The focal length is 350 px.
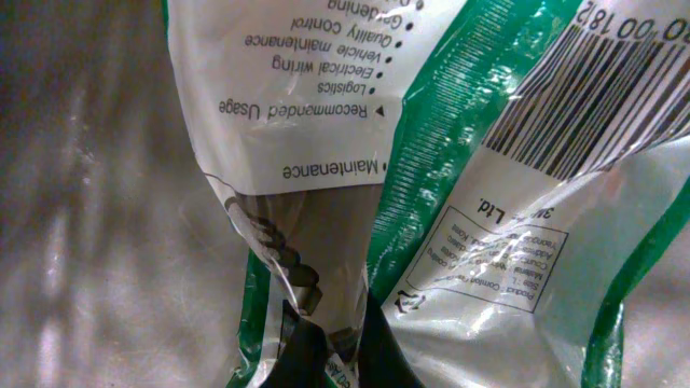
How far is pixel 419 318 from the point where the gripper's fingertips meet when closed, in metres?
0.03

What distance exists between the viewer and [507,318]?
0.12m

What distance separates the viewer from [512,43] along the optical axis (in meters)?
0.10

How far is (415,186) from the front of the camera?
0.10 metres

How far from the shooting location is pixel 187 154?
9.6cm

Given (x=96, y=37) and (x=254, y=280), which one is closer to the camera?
(x=96, y=37)

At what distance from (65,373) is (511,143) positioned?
15.8 cm

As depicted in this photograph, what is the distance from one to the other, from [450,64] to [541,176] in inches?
1.74

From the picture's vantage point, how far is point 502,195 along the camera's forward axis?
105 mm

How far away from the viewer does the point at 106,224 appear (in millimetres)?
100

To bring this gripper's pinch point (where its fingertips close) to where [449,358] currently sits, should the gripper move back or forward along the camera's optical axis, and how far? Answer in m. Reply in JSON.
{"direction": "forward", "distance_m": 0.023}

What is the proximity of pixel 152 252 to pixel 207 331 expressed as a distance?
0.098 feet

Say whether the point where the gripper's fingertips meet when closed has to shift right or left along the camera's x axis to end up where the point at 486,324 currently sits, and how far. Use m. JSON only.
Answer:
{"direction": "right", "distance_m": 0.047}

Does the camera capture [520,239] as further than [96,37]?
Yes

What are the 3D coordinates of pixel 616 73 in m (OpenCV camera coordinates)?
(0.077, -0.035, 0.099)

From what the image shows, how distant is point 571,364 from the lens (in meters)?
0.12

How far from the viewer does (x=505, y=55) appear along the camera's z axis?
99 mm

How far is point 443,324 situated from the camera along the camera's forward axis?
114 millimetres

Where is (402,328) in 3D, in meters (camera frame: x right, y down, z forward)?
(0.018, 0.043, 0.112)

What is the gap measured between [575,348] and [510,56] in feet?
0.33

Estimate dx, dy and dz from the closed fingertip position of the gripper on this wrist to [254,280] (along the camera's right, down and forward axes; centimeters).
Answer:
(-2.7, -0.7, 1.2)

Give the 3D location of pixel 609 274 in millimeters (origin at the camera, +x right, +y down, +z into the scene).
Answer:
(89, 27, 116)

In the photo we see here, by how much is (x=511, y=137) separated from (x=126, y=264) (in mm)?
120

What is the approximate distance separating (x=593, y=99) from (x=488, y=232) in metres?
0.05
